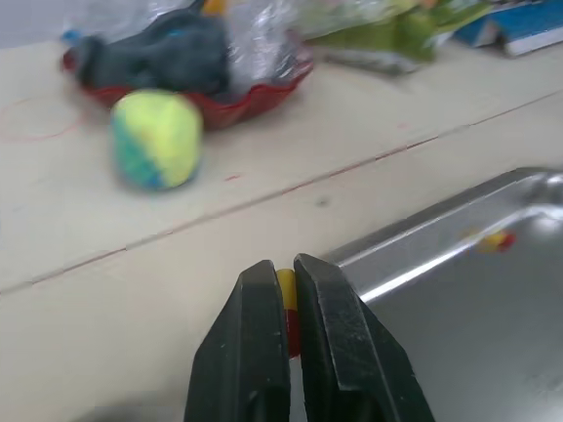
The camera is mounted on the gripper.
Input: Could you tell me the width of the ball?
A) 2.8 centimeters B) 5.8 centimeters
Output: B
